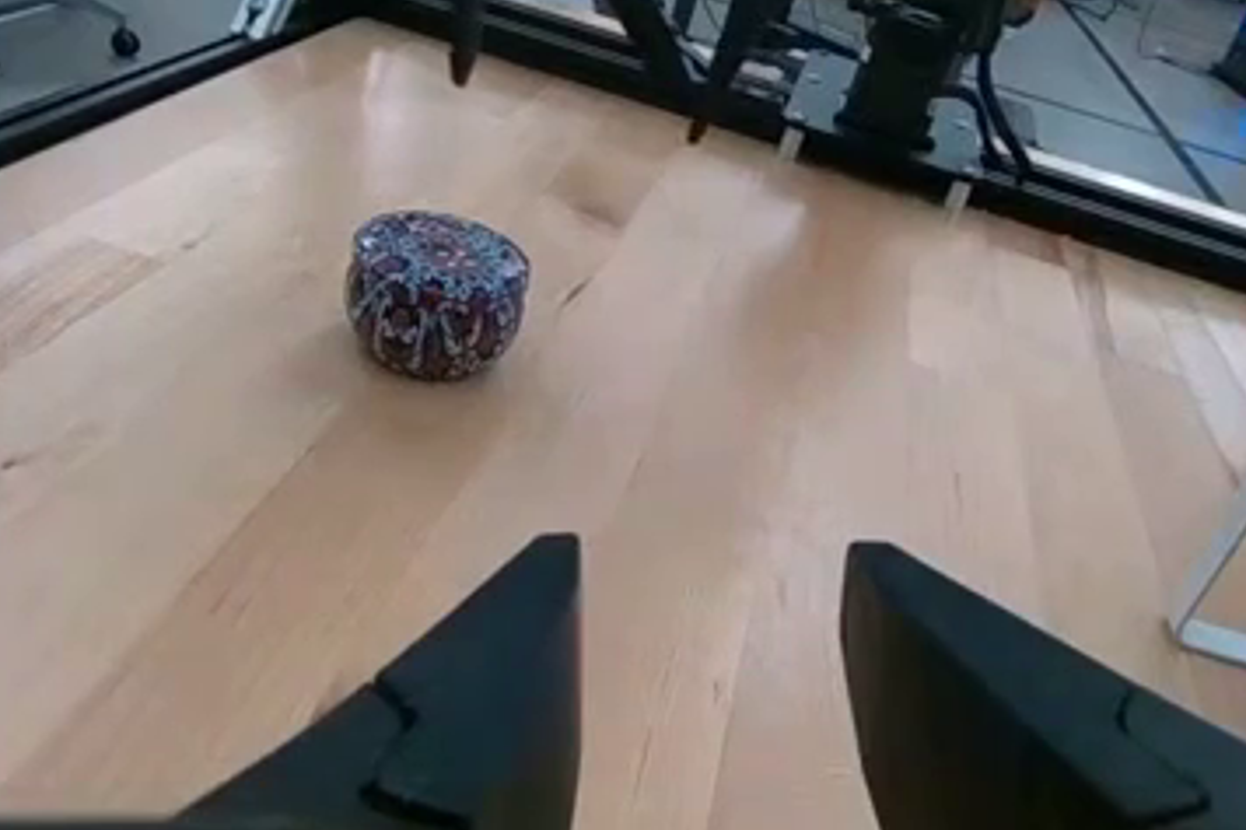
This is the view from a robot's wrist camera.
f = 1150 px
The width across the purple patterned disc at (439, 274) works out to 5.8 cm.
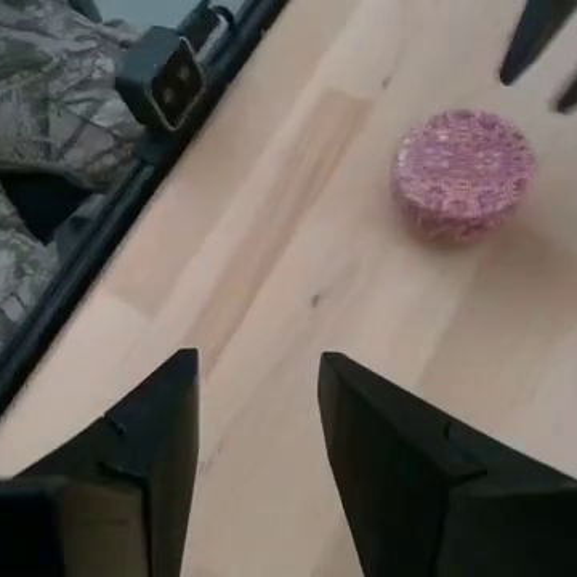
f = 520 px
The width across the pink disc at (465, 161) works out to 6.6 cm.
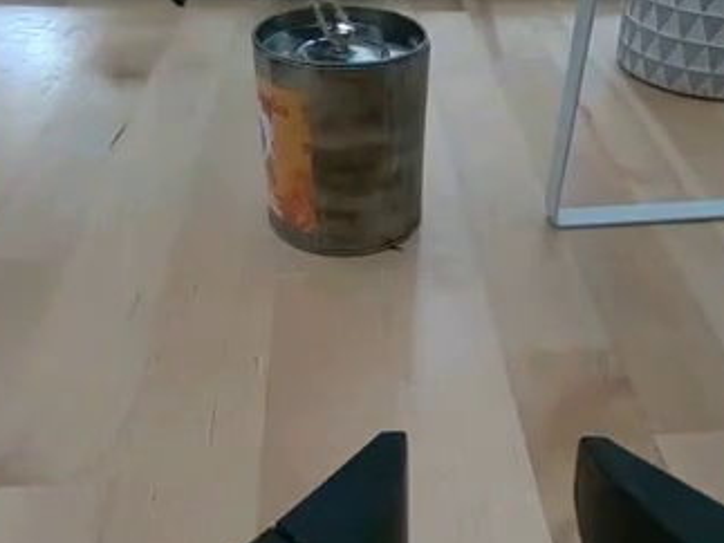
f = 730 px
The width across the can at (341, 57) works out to 6.9 cm.
